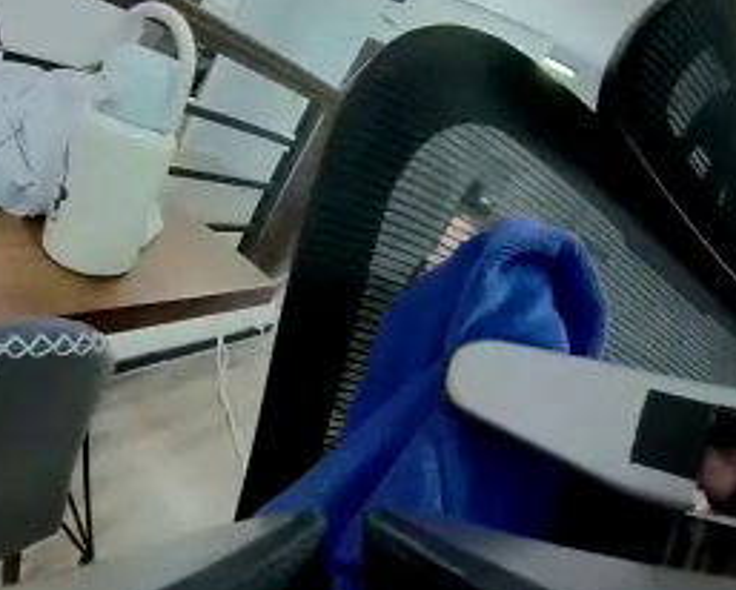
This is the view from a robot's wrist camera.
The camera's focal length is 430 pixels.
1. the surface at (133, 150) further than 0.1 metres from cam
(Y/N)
Y
